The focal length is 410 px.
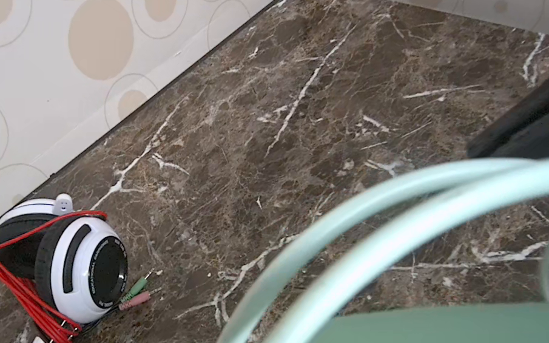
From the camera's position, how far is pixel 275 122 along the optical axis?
21.99 inches

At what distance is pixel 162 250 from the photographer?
43.9 cm

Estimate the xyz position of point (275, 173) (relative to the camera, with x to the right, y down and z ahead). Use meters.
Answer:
(-0.003, 0.005, 0.499)

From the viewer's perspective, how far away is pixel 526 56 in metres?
0.585

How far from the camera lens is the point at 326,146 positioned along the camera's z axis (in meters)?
0.520

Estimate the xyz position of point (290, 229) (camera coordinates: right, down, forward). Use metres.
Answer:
(0.015, 0.059, 0.444)

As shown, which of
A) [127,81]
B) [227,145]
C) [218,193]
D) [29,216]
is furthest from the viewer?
[127,81]

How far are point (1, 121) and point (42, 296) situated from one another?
0.922 ft

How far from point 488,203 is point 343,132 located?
466mm

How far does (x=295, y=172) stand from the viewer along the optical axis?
49.7 centimetres

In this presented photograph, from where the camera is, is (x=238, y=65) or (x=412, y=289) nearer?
(x=412, y=289)

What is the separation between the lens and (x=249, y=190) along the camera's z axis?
48.5 centimetres

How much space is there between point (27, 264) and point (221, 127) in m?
0.301

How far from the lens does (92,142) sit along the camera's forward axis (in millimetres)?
604

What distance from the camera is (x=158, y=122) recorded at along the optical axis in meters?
0.588

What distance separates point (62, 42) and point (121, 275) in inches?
12.74

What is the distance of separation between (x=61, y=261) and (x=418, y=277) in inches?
12.71

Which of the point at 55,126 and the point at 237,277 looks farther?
the point at 55,126

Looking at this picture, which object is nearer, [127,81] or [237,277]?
[237,277]

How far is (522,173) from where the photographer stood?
0.074 meters

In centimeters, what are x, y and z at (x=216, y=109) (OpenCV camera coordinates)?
(-8.7, -8.0, 59.2)

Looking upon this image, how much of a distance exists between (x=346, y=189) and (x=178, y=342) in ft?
0.779

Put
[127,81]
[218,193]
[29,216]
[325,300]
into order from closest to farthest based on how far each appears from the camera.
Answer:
[325,300]
[29,216]
[218,193]
[127,81]
